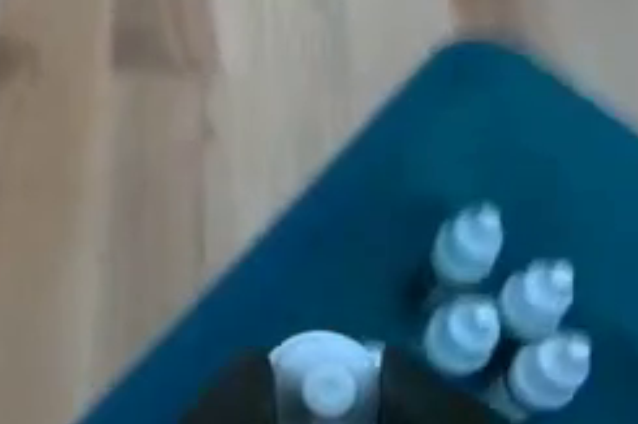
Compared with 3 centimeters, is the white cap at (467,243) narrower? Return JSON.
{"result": true}
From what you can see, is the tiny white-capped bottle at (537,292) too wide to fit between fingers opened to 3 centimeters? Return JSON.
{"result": false}
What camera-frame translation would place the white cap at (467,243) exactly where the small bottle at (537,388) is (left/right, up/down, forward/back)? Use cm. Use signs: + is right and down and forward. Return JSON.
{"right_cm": 2, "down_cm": 4, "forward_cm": -1}
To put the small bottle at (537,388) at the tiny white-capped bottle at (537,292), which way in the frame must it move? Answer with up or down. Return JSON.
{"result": "up"}
